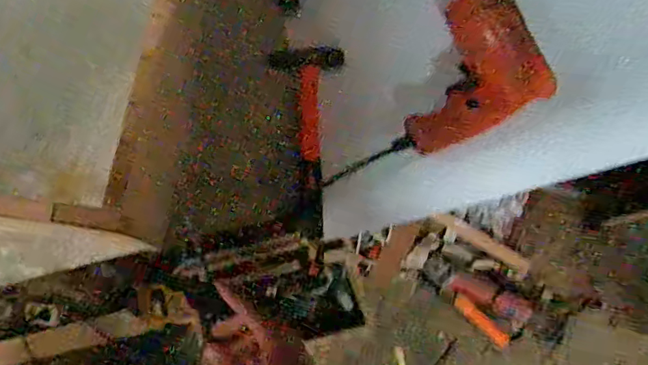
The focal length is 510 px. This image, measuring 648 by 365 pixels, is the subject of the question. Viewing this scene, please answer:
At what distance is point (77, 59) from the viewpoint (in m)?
0.558

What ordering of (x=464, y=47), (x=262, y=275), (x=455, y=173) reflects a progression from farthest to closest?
(x=455, y=173)
(x=464, y=47)
(x=262, y=275)

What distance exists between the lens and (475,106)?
1.889 feet

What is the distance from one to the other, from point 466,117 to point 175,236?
349mm

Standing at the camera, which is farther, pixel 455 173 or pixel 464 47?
pixel 455 173

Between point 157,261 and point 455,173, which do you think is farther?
point 455,173

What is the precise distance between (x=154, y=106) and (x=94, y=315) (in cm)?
23.9

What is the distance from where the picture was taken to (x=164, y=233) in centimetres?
55.5

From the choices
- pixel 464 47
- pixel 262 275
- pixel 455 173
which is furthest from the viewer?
pixel 455 173

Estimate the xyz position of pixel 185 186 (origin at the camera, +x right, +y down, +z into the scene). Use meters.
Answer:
(-0.159, 0.005, 0.566)

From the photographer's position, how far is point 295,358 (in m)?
0.497

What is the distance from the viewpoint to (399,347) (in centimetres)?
45.6

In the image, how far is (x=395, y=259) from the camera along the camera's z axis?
19.54 inches

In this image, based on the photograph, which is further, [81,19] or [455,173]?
[455,173]

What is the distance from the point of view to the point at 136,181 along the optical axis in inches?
22.05

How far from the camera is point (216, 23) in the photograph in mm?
581

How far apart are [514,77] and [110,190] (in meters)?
0.462

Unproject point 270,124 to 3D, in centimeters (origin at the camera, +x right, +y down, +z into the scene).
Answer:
(-6.3, -6.7, 58.0)

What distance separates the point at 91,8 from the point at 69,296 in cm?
32.3

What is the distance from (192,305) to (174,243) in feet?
0.230

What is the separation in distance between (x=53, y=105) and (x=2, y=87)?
62 mm

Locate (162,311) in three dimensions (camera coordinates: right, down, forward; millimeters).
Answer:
(-173, 138, 536)

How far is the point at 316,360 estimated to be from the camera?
0.488 meters
